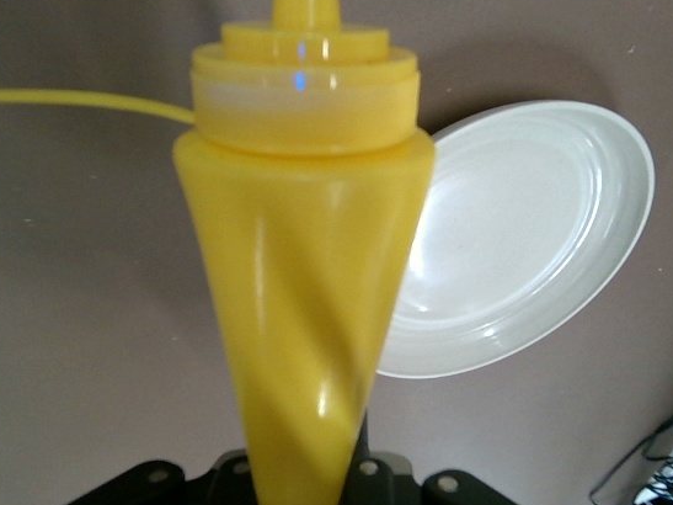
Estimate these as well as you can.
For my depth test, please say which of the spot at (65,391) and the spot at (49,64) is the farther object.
the spot at (65,391)
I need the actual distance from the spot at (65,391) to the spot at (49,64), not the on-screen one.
around 192 mm
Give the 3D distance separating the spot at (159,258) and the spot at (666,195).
around 327 mm
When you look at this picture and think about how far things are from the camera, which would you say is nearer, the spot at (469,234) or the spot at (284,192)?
the spot at (284,192)
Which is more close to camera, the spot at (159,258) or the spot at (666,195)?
the spot at (159,258)
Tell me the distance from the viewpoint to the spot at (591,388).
around 482 mm
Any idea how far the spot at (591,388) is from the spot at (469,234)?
around 316 mm
